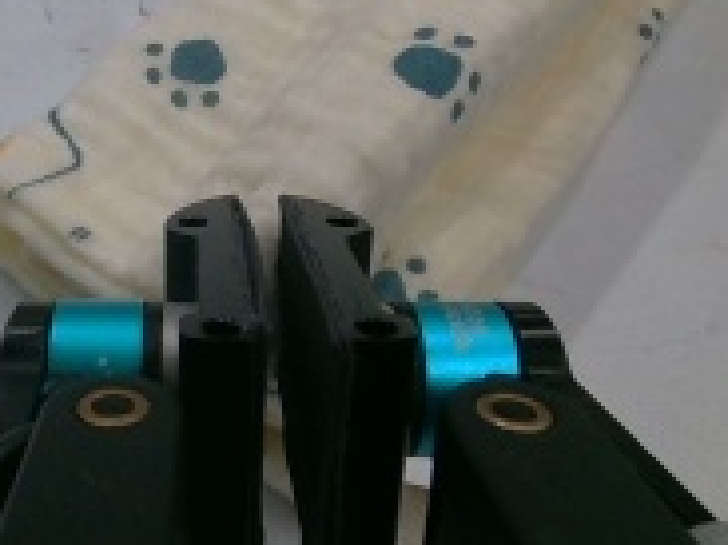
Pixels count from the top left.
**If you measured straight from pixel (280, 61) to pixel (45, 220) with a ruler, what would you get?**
Approx. 6 cm.

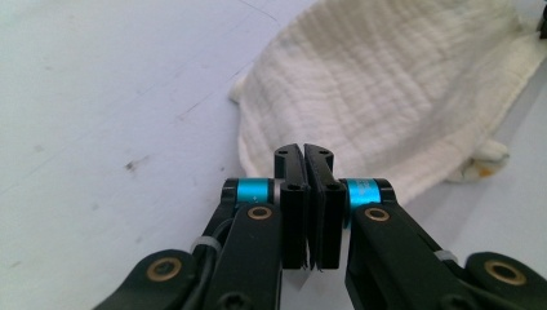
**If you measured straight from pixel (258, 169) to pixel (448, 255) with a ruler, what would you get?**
Approx. 10 cm.

